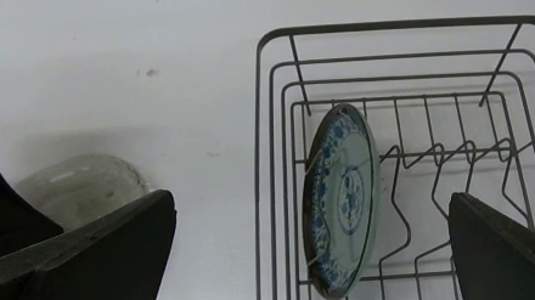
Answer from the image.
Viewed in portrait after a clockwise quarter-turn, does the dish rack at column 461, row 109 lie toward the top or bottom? Bottom
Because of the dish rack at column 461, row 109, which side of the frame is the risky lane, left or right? Right
